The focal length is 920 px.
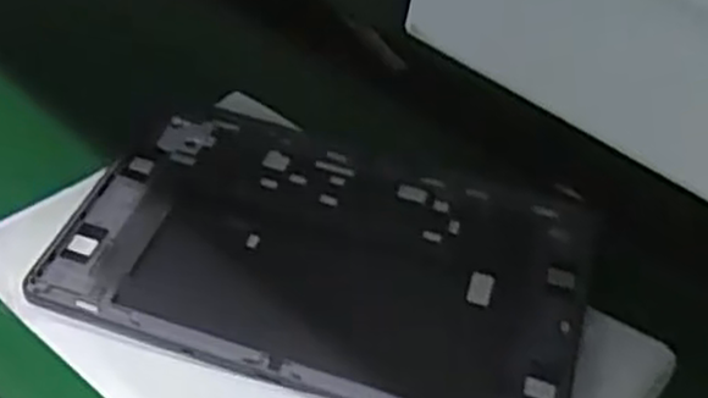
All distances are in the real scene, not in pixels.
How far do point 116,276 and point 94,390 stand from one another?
69 millimetres

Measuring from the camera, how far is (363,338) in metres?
0.450

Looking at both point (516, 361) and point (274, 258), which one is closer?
point (516, 361)

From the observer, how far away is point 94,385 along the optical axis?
429 millimetres

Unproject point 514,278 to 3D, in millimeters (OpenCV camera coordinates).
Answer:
(83, 42, 495)

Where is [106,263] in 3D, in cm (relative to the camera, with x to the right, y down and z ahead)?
(-13.1, 3.4, 48.2)

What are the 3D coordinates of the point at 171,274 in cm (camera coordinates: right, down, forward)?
(-9.5, 3.9, 47.7)

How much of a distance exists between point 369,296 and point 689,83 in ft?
0.679

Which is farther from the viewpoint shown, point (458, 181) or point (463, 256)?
point (458, 181)

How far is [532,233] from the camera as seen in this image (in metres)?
0.528

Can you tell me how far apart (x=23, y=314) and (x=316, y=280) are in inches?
5.95

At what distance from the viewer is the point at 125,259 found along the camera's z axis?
484 mm

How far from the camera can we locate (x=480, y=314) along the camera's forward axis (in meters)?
0.476

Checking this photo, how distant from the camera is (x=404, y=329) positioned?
0.457 metres

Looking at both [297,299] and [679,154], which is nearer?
[297,299]

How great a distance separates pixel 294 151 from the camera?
0.580 meters

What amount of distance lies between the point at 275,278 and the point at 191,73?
63.5 centimetres

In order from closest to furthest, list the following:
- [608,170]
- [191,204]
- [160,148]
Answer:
[608,170] → [191,204] → [160,148]

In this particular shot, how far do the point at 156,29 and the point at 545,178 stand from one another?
25.08 inches

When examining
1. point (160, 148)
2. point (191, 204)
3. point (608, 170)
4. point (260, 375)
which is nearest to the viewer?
point (260, 375)

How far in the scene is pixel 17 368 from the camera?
0.428 metres

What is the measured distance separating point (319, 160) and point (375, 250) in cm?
8.9

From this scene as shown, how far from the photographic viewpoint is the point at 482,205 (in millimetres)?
561
